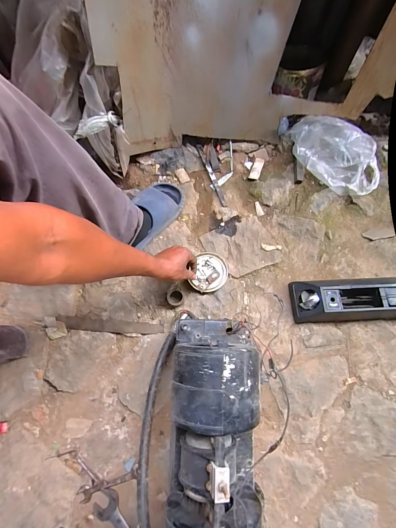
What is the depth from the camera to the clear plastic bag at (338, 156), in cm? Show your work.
Edges: (295, 124), (378, 184)
True size across the view ≈ 29.0 cm
Size in the image = √((378 − 295)² + (184 − 124)²) = 102 px
Focal length ≈ 260 px
Depth = focal length × true size ÷ size in the image = 260 × 29.0 ÷ 102 = 73.9 cm
